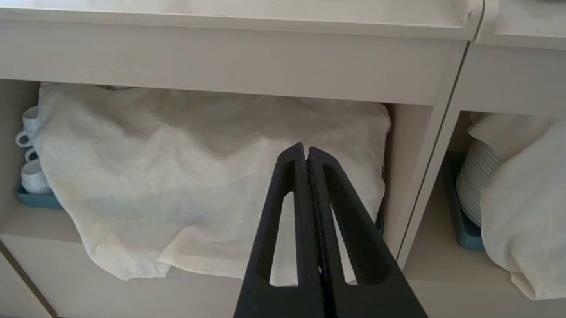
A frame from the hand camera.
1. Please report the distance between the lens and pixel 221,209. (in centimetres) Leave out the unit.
80.4
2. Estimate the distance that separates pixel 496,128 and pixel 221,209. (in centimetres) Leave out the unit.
51.3
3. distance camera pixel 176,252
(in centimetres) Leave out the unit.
81.5
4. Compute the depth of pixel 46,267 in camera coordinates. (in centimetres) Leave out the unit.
91.1
